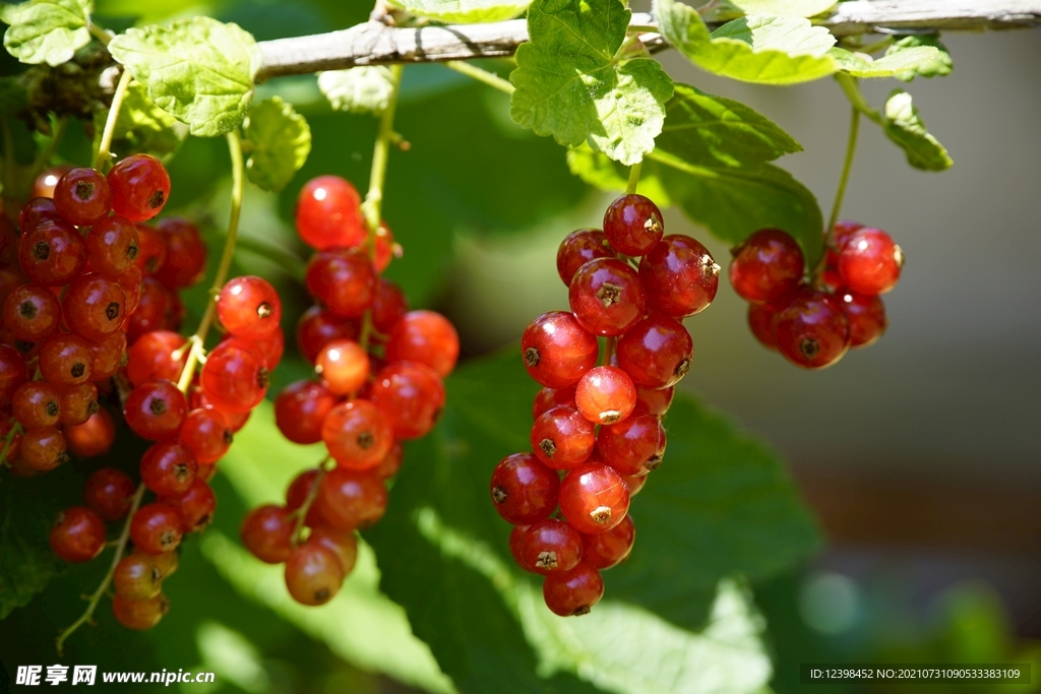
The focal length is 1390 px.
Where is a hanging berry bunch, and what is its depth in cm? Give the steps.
Pixel: (601, 399)
Edges: (551, 609), (651, 203)
Size in pixels = √((651 − 551)² + (609 − 203)²) = 418 px
True size ≈ 4.9 cm
Depth = focal length × true size ÷ size in pixels = 1390 × 4.9 ÷ 418 = 16.3 cm
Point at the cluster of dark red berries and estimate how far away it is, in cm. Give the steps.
Pixel: (348, 394)
Edges: (319, 604), (354, 188)
Size in pixels = √((354 − 319)² + (604 − 188)²) = 417 px
True size ≈ 5.7 cm
Depth = focal length × true size ÷ size in pixels = 1390 × 5.7 ÷ 417 = 19.0 cm
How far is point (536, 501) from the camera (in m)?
0.164
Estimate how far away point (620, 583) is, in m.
0.237
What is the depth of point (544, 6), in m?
0.158
